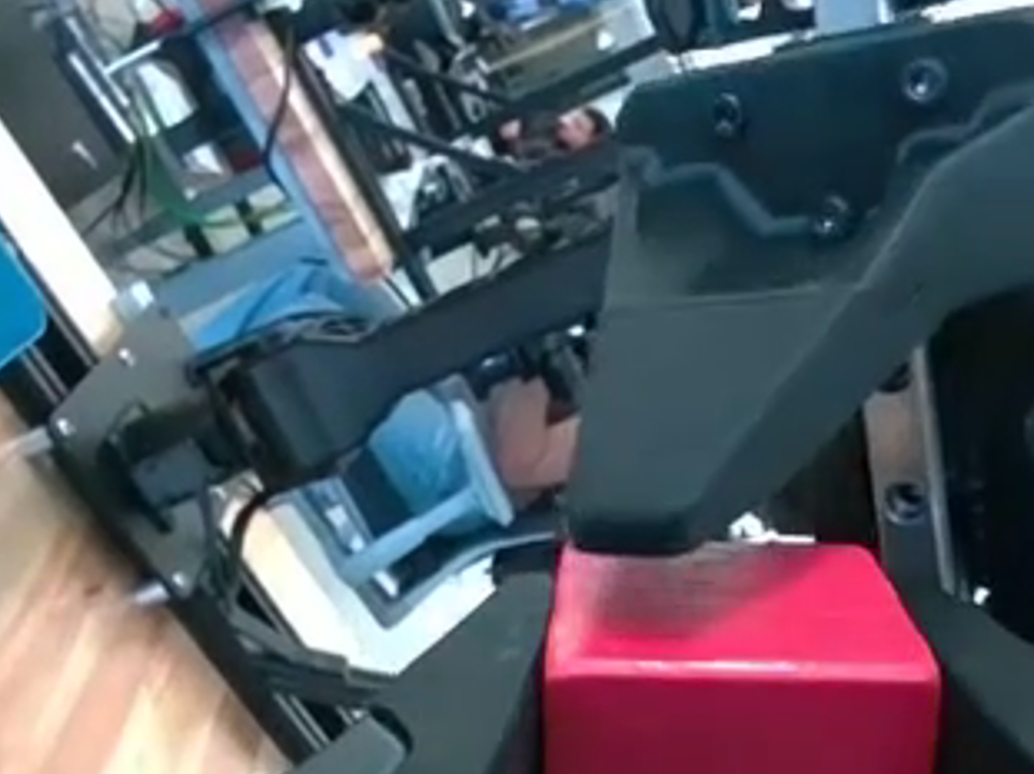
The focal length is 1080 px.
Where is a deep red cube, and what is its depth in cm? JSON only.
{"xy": [736, 749], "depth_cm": 8.4}
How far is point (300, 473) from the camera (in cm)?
60.4
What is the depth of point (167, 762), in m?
0.564
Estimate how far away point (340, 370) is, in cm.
60.2
